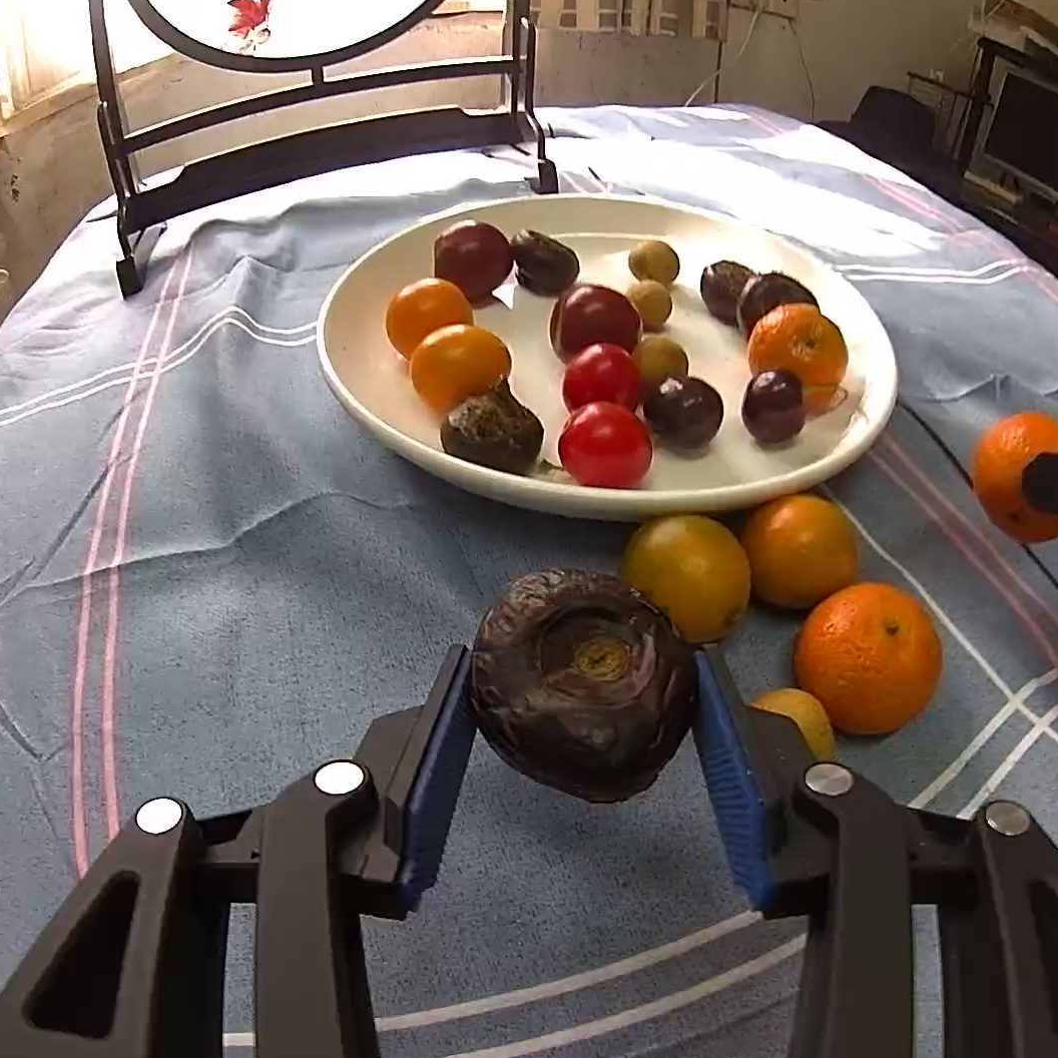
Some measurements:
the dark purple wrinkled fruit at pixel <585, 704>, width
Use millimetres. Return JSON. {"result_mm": 45}
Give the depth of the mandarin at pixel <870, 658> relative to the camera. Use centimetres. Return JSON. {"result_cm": 14.8}
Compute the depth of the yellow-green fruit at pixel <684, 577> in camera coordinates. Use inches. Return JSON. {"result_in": 6.4}
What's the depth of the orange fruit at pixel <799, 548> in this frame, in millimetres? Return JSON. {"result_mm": 174}
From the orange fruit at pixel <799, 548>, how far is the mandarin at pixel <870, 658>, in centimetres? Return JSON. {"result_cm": 4.0}
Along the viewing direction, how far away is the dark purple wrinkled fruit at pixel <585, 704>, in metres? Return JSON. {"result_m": 0.103}
